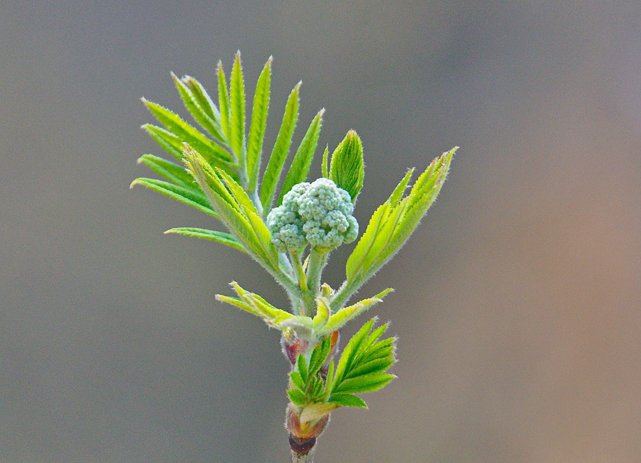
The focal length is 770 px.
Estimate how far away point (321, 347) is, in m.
0.131
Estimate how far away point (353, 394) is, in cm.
13.6
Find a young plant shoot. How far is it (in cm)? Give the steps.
Pixel: (291, 234)
Edges: (217, 65), (365, 404)
Size in pixels = sqrt((365 - 217)**2 + (404 - 65)**2) = 370 px
Real size ~ 6.4 cm
Depth = focal length * real size / size in pixels = 770 * 6.4 / 370 = 13.3 cm
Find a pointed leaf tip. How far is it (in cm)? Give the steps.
Pixel: (348, 165)
Edges: (349, 130), (351, 201)
Size in pixels = sqrt((351 - 349)**2 + (201 - 130)**2) = 71 px
Real size ~ 1.2 cm
Depth = focal length * real size / size in pixels = 770 * 1.2 / 71 = 13.0 cm
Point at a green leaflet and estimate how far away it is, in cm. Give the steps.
Pixel: (395, 221)
Edges: (348, 281), (453, 148)
Size in pixels = sqrt((453 - 348)**2 + (281 - 148)**2) = 169 px
Real size ~ 2.8 cm
Depth = focal length * real size / size in pixels = 770 * 2.8 / 169 = 12.8 cm
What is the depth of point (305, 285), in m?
0.135
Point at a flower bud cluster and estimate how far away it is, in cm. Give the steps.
Pixel: (313, 217)
Edges: (269, 228), (353, 208)
Size in pixels = sqrt((353 - 269)**2 + (228 - 208)**2) = 86 px
Real size ~ 1.4 cm
Depth = focal length * real size / size in pixels = 770 * 1.4 / 86 = 12.5 cm
